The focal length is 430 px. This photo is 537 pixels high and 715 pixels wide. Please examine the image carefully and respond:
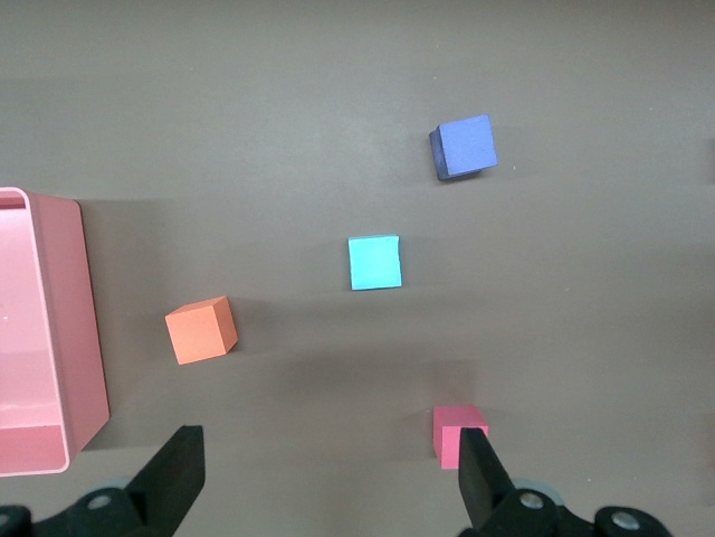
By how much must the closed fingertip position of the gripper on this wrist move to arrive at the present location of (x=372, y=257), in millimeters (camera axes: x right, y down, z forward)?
(24, -80, 346)

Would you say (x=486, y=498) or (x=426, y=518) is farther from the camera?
(x=426, y=518)

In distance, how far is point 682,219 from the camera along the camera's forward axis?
1.880 feet

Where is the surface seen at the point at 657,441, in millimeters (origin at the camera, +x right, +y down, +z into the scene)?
(428, 243, 620)

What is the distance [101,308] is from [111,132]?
0.741 ft

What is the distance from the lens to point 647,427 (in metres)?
0.62

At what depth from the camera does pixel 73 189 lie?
544 mm

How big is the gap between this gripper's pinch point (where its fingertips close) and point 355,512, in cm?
53.9

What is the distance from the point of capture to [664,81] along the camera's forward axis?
0.55 m

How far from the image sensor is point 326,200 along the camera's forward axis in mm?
556

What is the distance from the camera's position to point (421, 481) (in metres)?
0.62

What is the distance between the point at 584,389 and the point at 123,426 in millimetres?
645

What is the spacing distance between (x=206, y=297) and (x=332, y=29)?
37.2 cm

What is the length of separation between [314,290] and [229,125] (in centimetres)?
23.3

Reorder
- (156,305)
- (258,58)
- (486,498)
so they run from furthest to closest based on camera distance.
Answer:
(156,305), (258,58), (486,498)

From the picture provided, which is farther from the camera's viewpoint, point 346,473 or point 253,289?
point 346,473

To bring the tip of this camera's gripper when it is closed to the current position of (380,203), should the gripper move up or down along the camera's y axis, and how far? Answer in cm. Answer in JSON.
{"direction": "up", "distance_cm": 15.3}

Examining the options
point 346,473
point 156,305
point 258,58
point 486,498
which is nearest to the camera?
point 486,498

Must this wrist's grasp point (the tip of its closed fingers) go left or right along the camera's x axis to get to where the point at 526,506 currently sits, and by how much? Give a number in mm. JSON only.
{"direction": "right", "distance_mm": 50}

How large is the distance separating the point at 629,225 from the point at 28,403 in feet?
2.76

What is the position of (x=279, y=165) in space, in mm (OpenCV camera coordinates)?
(-103, -137, 547)

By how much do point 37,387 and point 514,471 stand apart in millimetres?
670

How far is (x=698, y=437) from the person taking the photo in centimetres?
62.1

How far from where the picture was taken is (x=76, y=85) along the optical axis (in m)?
0.53

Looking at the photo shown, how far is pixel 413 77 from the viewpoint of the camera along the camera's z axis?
536 mm

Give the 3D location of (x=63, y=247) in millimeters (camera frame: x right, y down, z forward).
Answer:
(-347, -30, 500)
